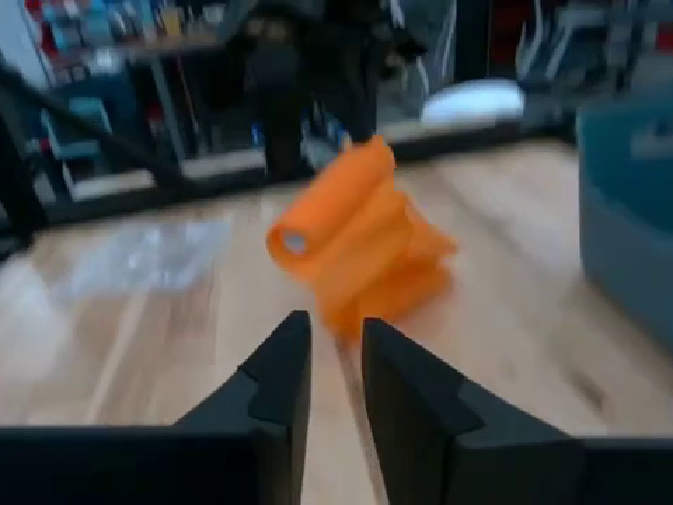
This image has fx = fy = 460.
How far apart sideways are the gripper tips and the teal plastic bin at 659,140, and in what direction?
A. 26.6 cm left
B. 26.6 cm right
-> B
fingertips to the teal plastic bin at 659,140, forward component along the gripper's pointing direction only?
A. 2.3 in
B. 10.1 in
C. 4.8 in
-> B
